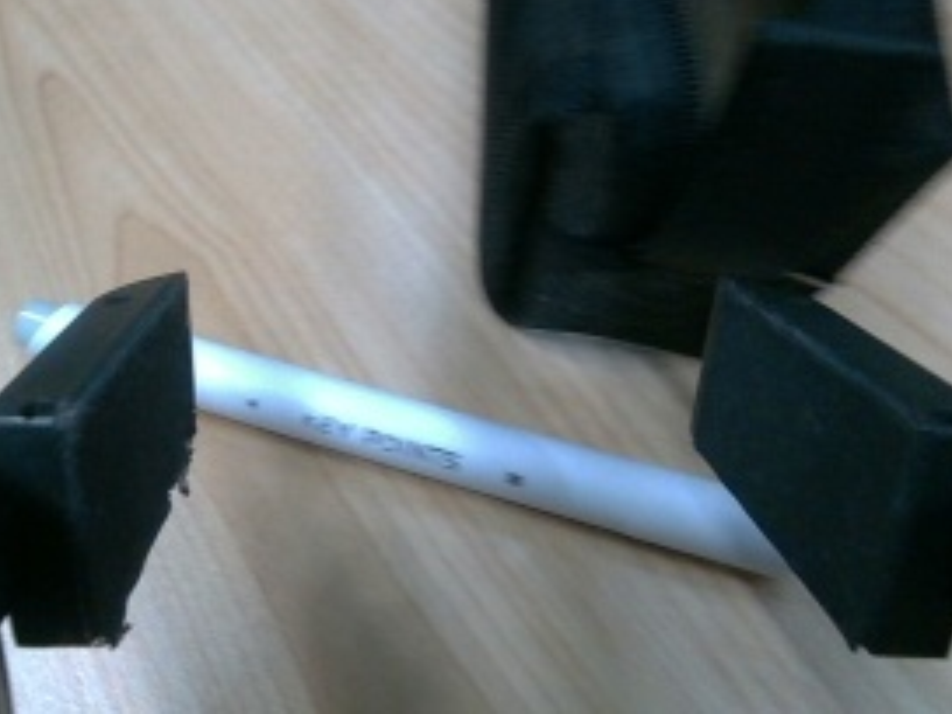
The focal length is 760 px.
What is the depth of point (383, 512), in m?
0.136
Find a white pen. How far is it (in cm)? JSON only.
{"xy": [663, 505], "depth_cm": 12.6}
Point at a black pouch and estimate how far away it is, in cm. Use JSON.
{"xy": [722, 127], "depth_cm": 8.8}
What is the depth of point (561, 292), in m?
0.141
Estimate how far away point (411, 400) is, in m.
0.138
